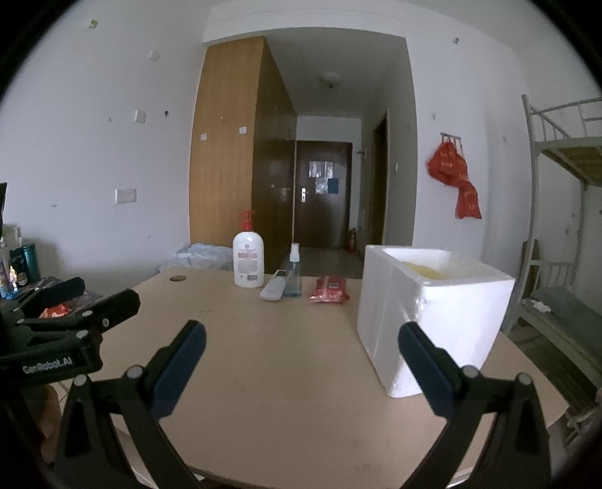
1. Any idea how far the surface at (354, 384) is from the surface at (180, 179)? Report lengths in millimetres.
approx. 1840 mm
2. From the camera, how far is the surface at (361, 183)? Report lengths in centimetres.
approx. 377.8 cm
